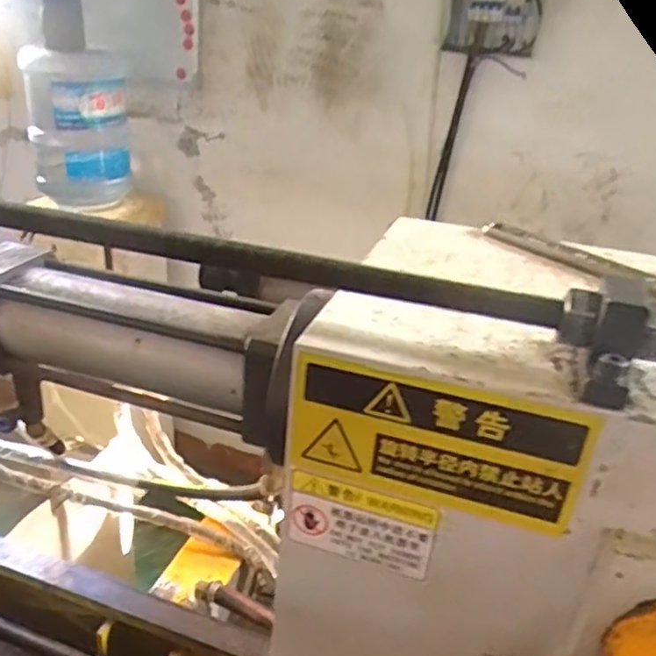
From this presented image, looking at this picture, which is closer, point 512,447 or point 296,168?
point 512,447

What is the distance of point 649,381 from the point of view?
451 millimetres

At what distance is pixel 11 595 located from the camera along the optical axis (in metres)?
1.065

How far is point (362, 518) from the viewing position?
0.501 metres

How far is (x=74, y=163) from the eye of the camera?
150.4 centimetres

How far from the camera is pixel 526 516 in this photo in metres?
0.459

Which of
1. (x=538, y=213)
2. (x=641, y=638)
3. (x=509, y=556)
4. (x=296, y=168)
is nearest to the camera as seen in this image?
(x=641, y=638)

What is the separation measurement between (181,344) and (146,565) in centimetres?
153.9

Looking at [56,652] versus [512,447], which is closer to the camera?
[512,447]

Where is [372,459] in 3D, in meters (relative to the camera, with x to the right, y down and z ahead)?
(0.031, 0.096, 0.477)

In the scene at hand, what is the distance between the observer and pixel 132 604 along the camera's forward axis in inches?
41.90

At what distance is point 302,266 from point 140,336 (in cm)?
17.1

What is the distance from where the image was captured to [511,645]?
0.509 m

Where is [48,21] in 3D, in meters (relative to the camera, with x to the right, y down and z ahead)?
(-0.553, -0.603, 1.308)

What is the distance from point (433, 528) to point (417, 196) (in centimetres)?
122.0

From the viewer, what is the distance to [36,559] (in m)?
1.086

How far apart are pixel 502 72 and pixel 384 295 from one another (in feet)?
3.623

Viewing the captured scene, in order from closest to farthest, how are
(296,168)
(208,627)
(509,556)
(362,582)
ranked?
(509,556), (362,582), (208,627), (296,168)

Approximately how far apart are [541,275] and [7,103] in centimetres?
132.5

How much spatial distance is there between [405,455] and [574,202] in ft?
3.952

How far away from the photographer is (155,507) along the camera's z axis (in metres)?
1.328

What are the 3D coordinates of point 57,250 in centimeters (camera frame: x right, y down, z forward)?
(-27.6, -7.9, 66.1)

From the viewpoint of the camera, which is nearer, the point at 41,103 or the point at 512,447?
the point at 512,447
